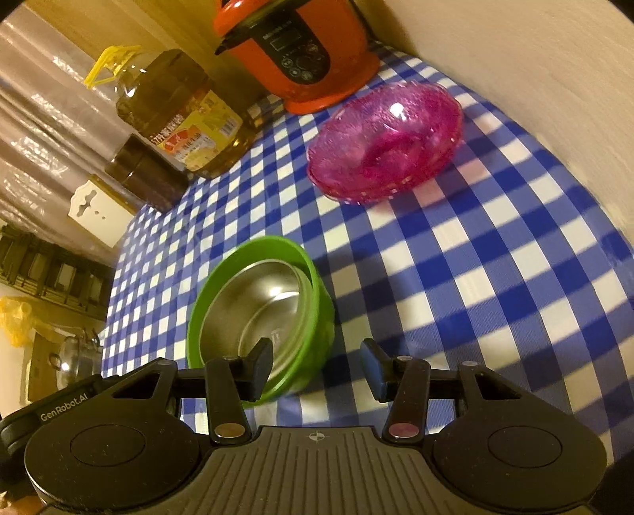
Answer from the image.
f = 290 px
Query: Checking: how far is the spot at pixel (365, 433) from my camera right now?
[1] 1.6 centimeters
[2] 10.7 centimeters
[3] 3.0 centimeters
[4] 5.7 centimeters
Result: 4
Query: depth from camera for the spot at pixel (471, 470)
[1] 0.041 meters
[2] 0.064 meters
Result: 1
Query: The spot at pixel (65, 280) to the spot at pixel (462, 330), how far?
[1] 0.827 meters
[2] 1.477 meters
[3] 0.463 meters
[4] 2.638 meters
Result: 4
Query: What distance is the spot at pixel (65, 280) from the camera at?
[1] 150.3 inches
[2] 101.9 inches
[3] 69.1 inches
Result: 3
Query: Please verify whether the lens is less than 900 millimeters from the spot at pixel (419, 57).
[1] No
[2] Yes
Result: 2
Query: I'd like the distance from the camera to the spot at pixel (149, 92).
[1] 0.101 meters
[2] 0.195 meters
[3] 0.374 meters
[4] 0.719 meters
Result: 3
